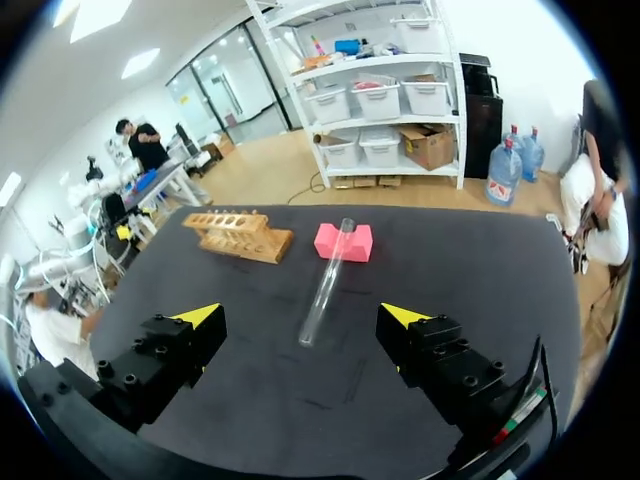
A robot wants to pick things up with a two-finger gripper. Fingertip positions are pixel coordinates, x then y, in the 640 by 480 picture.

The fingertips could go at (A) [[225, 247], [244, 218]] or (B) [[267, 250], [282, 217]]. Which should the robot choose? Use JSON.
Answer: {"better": "A", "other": "off_balance"}

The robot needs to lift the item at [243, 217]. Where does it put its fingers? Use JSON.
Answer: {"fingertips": [[205, 241], [234, 213]]}

